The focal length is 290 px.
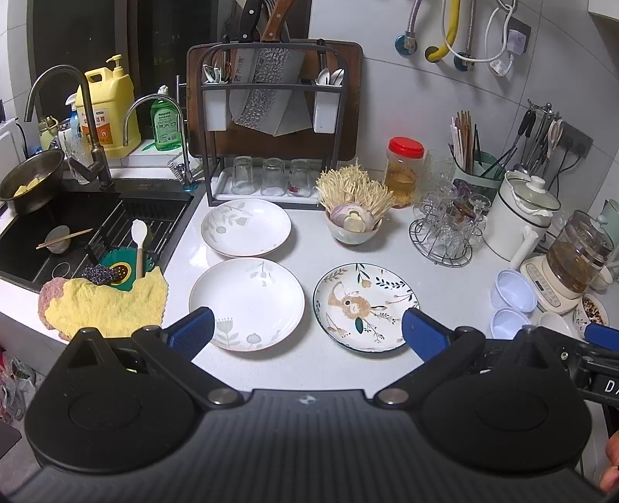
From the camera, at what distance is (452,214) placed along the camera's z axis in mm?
553

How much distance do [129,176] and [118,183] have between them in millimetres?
45

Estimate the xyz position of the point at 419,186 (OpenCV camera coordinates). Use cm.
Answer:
(29.5, -15.2, 72.6)

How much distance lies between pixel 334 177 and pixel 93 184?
723 mm

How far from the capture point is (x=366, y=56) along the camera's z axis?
58.3 centimetres

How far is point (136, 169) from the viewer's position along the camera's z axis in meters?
0.79

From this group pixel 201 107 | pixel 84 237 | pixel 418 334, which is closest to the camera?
pixel 418 334

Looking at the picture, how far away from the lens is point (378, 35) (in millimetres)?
544

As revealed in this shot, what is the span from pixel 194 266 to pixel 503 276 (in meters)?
0.66

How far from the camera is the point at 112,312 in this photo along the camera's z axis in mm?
417

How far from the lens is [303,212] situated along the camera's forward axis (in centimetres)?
68.8

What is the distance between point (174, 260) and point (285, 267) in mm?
226

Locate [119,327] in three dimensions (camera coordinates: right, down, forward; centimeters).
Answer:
(-32.3, 14.4, 40.2)

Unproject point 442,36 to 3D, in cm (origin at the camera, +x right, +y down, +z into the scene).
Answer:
(32.7, -50.8, 52.0)

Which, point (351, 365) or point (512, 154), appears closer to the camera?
point (351, 365)

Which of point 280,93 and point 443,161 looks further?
point 443,161

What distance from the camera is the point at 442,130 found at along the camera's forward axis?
69.3 centimetres

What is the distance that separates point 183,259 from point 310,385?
1.122ft

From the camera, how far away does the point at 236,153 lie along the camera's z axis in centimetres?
68.3

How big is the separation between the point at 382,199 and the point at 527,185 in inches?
15.54

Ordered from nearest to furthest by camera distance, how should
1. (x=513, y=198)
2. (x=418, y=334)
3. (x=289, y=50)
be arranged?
1. (x=418, y=334)
2. (x=289, y=50)
3. (x=513, y=198)

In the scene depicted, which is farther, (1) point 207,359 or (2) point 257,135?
(2) point 257,135

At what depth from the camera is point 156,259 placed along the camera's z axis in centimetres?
54.6
